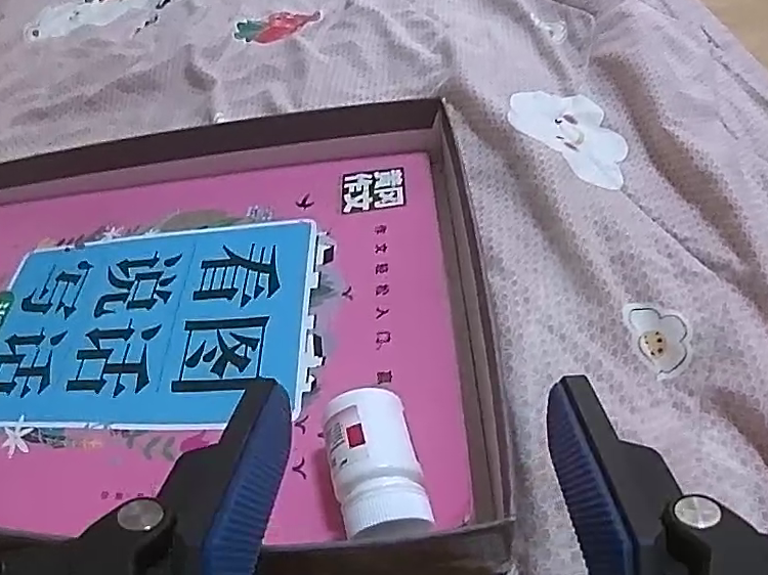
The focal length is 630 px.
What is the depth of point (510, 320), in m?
0.232
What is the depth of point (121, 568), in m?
0.063
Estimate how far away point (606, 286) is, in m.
0.250
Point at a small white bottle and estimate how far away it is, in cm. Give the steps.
Location: (375, 459)
Endpoints: (330, 476), (416, 454)
Span in the image = sqrt((416 - 330)**2 + (476 - 454)**2) = 89 px
Real span ~ 2.6 cm
Distance = focal length * real span / span in the image = 630 * 2.6 / 89 = 18.4 cm
